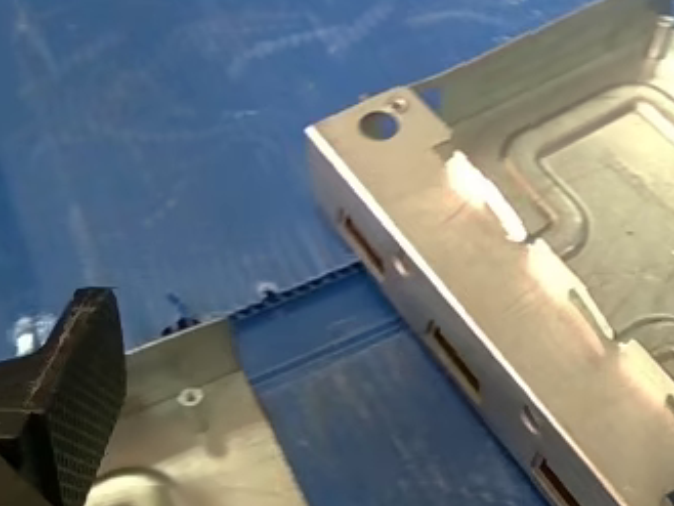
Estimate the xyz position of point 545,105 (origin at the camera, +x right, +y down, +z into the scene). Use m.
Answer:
(0.052, -0.037, 0.221)

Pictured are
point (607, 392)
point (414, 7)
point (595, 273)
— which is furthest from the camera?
point (414, 7)

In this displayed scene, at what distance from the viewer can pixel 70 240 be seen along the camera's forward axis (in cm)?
20.8

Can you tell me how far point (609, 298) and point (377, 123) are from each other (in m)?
0.06

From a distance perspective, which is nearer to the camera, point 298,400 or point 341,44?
point 298,400

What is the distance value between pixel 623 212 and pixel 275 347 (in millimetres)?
85

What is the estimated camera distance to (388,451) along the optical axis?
0.17 m

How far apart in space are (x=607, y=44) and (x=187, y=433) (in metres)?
0.14

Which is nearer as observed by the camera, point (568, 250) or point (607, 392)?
point (607, 392)

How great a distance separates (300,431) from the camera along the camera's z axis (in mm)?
176

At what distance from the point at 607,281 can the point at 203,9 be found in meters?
0.14

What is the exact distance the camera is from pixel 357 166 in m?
0.18

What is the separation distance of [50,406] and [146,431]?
0.191 ft

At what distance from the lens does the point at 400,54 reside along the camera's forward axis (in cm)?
24.3

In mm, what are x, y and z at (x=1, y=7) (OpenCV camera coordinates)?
(-98, -72, 261)

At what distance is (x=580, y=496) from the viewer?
0.15 meters

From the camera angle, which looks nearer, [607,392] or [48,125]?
[607,392]

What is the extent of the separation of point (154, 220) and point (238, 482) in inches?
2.76

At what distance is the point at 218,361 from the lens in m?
0.18

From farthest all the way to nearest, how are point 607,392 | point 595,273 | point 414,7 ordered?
1. point 414,7
2. point 595,273
3. point 607,392

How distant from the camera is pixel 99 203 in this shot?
0.21m

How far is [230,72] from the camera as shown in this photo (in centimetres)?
24.1

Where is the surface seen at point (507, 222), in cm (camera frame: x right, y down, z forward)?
(3.3, -0.6, 17.1)
